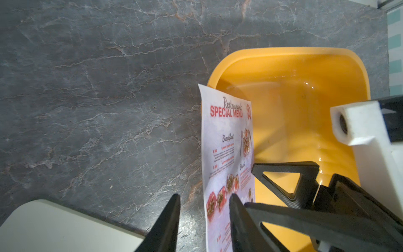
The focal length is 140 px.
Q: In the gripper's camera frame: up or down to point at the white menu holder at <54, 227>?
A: Move down in the image.
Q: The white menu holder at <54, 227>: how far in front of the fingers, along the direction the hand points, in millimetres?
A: It's 23 mm.
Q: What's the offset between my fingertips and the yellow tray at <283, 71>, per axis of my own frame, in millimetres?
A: To get to the yellow tray at <283, 71>: 124 mm to the right, 55 mm up and 164 mm forward.
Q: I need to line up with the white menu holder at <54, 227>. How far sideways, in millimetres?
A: Roughly 156 mm to the left for the white menu holder at <54, 227>.
